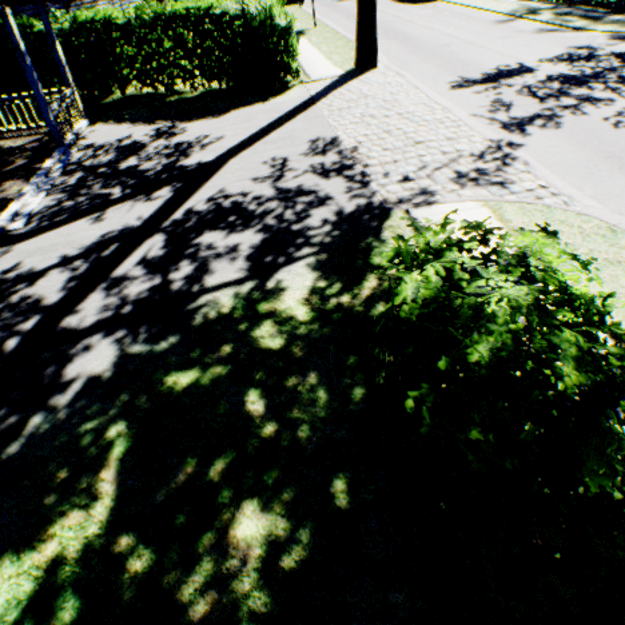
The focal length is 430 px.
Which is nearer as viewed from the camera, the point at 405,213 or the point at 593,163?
the point at 405,213

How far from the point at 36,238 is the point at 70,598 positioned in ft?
22.3

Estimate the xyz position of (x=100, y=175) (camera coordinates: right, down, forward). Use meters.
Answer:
(-5.35, -3.46, 10.15)

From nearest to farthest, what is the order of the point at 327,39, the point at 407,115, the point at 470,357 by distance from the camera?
1. the point at 470,357
2. the point at 407,115
3. the point at 327,39

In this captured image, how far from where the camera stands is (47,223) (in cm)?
848

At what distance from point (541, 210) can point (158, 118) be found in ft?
38.6

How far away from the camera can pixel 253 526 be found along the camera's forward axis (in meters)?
4.05

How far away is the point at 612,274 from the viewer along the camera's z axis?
6.16m

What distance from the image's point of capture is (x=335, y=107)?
41.8 ft

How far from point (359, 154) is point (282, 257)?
4390 mm

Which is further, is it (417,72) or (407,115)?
(417,72)

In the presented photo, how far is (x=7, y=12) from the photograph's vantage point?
9118 mm

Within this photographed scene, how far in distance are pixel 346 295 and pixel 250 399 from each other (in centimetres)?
215

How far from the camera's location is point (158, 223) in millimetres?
8189

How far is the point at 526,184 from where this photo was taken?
8323 mm

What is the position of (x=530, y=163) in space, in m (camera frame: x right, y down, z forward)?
(4.54, -3.15, 9.00)

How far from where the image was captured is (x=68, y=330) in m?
6.06

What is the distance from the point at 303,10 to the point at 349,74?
68.7 feet

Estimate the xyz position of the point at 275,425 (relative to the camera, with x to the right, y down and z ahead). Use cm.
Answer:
(-42, 121, 479)

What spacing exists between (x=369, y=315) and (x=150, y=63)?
13.8 meters

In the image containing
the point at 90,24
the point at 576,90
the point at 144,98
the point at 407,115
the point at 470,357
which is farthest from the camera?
the point at 144,98

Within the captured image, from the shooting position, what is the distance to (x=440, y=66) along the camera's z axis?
15457mm

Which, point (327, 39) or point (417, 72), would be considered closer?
point (417, 72)
